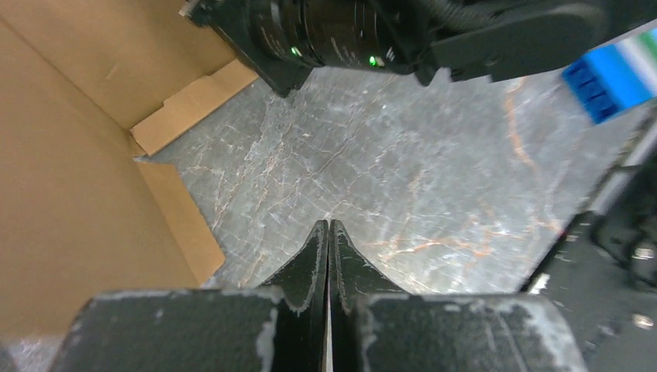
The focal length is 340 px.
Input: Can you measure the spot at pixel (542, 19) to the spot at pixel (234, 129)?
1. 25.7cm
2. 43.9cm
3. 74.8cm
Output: 1
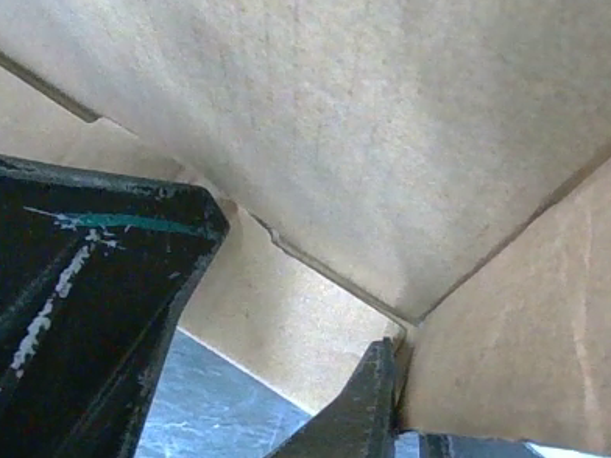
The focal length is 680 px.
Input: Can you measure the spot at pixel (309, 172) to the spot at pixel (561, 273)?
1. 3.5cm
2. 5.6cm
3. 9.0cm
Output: 2
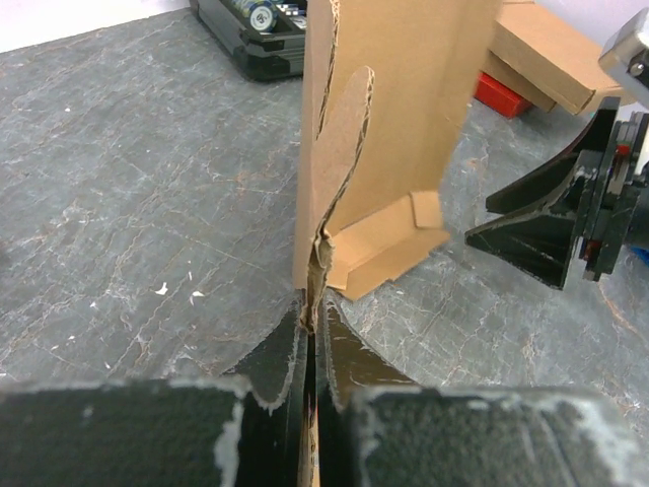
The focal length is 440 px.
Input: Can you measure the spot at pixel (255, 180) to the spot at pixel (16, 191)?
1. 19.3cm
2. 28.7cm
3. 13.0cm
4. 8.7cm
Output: 1
